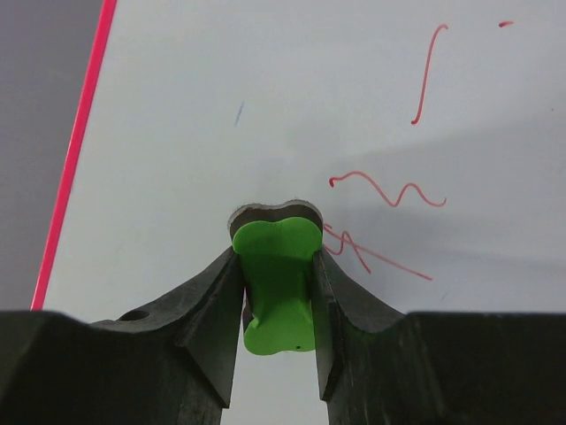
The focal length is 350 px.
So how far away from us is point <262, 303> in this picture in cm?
14.3 centimeters

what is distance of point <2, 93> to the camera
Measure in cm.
37.9 centimeters

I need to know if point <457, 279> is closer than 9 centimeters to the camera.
No

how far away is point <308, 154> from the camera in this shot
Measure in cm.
20.7 centimeters

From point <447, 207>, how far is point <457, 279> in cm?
4.5 centimeters

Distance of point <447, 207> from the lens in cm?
19.9 centimeters

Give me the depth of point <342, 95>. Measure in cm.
19.1 centimeters

